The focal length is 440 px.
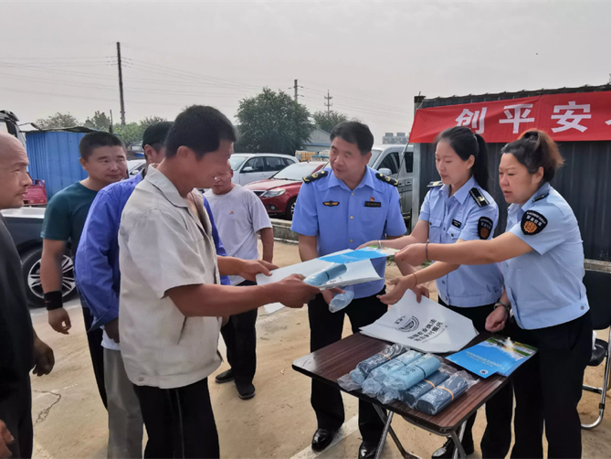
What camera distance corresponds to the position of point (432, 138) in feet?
23.2

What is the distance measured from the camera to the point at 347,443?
2.43m

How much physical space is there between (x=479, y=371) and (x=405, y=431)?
3.79ft

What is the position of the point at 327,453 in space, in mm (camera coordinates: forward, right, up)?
(2357, 117, -1193)

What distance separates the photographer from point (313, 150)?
97.4 feet

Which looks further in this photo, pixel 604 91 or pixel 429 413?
pixel 604 91

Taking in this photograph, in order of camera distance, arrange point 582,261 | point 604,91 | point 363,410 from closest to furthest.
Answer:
point 582,261
point 363,410
point 604,91

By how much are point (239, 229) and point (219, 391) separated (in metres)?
1.14

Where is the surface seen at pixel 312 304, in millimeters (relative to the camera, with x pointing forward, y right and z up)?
(2452, 40, -419)

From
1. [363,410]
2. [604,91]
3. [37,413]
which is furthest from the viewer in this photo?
[604,91]

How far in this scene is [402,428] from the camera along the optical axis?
2.57m

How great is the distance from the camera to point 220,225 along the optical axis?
3.18 metres

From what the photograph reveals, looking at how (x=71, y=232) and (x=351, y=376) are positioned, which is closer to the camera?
(x=351, y=376)

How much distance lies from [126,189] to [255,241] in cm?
135

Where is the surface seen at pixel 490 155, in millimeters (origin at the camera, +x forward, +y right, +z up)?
(6822, 2854, 1132)

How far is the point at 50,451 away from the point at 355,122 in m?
2.42

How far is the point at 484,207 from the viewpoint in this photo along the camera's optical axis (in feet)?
6.73

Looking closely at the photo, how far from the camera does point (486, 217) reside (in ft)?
6.73

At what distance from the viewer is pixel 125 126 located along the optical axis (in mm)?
32007

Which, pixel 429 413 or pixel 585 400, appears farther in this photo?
pixel 585 400

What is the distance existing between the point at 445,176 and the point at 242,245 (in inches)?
62.1

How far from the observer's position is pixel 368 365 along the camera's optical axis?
157 centimetres

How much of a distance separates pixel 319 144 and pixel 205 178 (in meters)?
30.4
